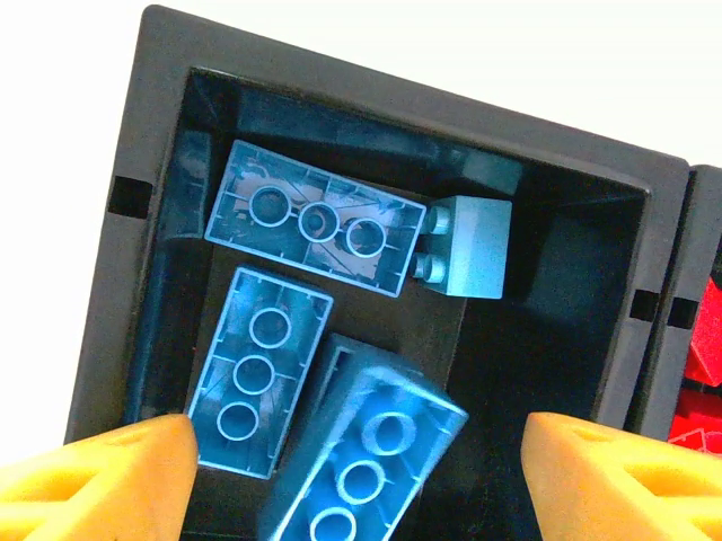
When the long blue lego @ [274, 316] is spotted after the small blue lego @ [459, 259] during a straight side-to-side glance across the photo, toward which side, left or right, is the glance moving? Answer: Left.
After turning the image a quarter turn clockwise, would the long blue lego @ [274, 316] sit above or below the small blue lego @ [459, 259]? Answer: Above.
